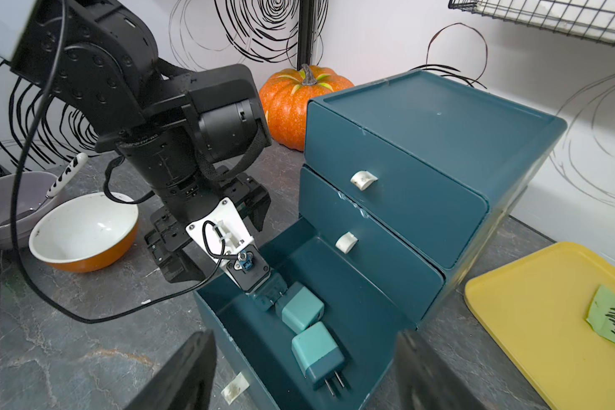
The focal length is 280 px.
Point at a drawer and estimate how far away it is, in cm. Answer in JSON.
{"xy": [420, 204], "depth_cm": 22.5}
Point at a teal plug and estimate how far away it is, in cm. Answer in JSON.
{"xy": [300, 308], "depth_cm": 32.6}
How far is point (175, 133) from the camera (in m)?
0.228
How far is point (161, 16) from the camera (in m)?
0.587
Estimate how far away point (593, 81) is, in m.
0.424
